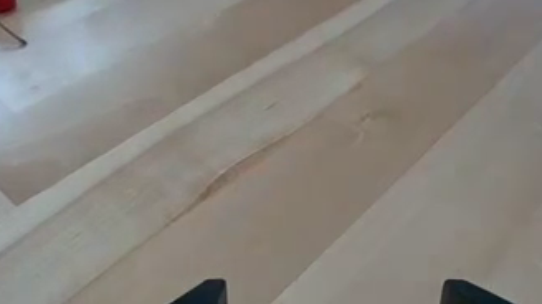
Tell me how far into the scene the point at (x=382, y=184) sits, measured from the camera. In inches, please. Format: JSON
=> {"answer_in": 8.4}
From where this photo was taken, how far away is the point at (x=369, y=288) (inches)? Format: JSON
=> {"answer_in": 6.9}
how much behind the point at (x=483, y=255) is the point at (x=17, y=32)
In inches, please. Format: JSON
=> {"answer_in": 3.9}
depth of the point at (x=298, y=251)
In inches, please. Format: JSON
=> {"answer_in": 7.3}
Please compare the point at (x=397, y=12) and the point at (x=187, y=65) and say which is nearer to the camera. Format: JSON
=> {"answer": "point at (x=187, y=65)"}
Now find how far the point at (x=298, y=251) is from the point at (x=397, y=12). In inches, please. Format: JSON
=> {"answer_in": 7.5}
